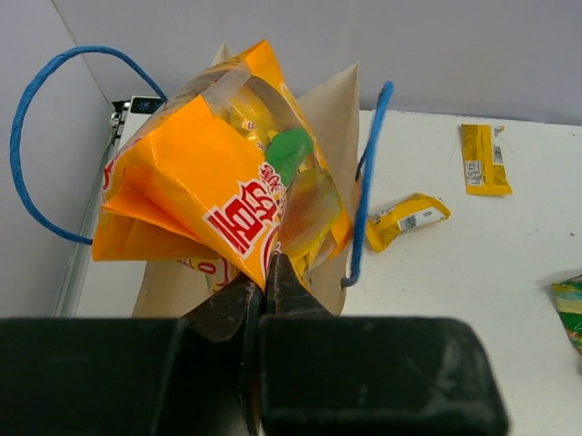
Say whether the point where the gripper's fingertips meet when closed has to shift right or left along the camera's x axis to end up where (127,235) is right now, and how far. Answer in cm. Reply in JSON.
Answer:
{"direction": "left", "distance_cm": 4.5}

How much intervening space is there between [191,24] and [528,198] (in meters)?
0.575

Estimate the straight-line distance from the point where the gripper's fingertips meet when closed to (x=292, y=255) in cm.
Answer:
1.1

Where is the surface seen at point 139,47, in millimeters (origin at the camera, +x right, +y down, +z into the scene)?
(-214, -258, 524)

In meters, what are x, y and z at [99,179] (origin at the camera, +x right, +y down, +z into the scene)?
(-0.298, -0.068, 0.572)

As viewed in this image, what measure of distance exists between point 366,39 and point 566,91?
352mm

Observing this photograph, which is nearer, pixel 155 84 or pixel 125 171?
pixel 125 171

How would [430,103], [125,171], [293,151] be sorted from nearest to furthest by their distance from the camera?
[125,171] < [293,151] < [430,103]

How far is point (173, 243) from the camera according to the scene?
11.6cm

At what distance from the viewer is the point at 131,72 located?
563 millimetres

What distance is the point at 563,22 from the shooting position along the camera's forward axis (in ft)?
1.544

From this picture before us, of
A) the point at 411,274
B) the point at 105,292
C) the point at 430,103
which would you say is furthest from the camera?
the point at 430,103

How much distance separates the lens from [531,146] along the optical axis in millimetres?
608

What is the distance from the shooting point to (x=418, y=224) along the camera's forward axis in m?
0.496

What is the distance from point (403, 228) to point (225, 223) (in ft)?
1.393

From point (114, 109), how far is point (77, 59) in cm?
11.1

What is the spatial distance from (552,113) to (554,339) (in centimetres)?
39.4

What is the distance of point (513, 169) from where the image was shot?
1.922 ft

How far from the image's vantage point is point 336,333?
1.31 inches

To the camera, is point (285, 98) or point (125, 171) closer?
point (125, 171)

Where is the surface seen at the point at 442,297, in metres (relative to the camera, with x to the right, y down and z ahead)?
(0.217, 0.104, 0.488)

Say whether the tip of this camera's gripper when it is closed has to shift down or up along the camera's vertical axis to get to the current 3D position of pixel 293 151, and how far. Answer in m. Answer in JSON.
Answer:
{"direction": "up", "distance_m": 0.047}

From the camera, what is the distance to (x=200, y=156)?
11.0cm

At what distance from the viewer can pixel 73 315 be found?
0.455 metres

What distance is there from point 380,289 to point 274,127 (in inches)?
15.24

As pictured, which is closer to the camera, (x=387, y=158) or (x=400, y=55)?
(x=400, y=55)

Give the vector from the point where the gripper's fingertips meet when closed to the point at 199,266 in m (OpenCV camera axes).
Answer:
(-0.025, -0.001, -0.022)
